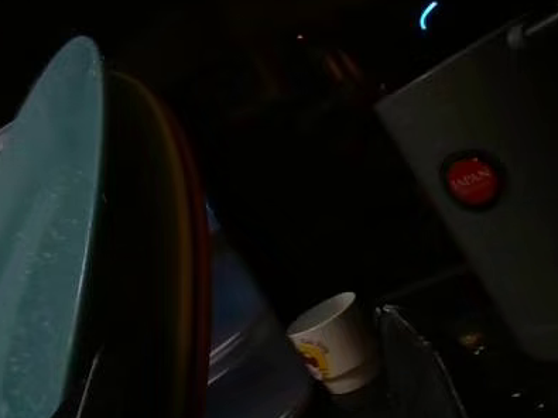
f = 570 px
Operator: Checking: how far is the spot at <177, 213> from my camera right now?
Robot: ~115 mm
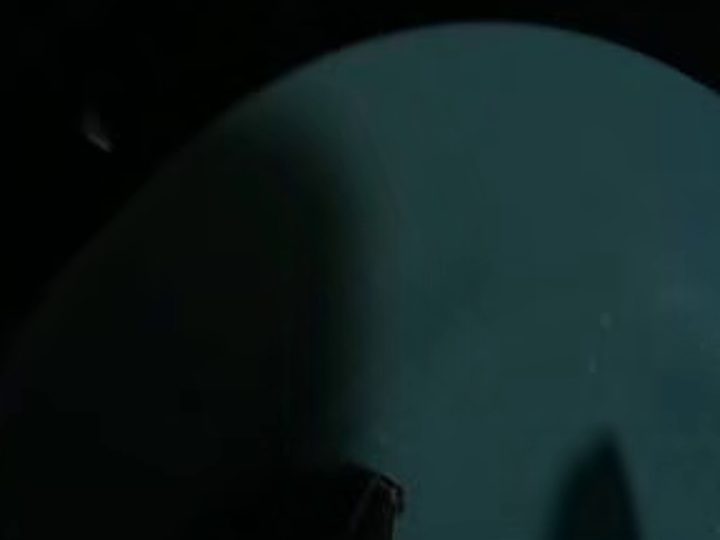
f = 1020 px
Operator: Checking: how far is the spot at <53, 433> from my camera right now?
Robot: ~93 mm
